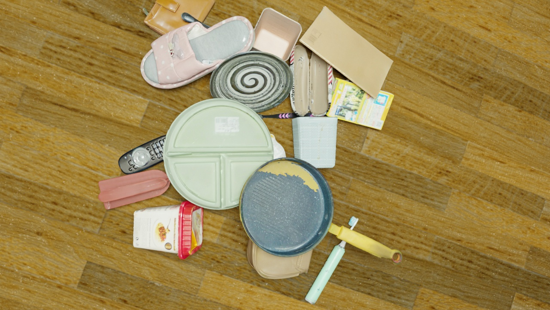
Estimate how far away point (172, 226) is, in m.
0.78
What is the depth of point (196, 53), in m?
0.79
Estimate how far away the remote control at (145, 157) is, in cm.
86.6
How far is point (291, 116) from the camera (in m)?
0.91
